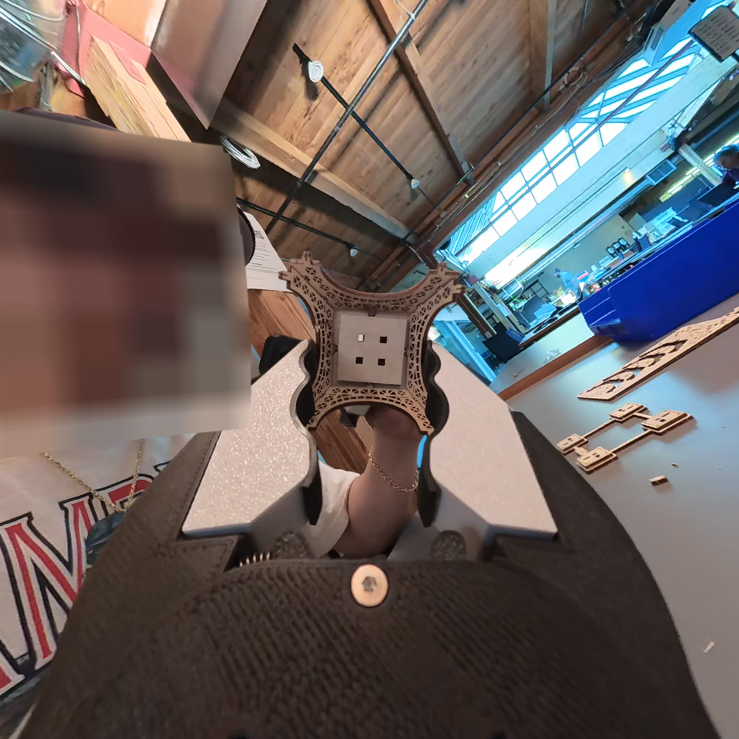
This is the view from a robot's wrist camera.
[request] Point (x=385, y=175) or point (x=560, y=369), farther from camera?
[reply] point (x=385, y=175)
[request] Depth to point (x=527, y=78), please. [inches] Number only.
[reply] 157.7
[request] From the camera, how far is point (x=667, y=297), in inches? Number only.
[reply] 17.9
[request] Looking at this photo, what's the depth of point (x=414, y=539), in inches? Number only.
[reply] 14.1
